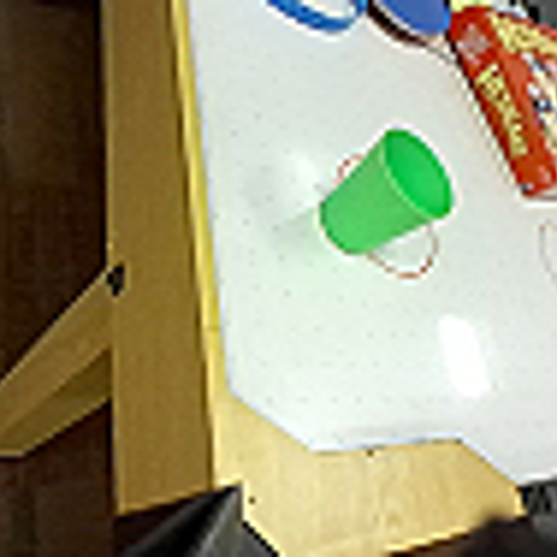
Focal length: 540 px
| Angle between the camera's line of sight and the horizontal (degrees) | 47° |
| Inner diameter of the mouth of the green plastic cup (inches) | 3.0 inches |
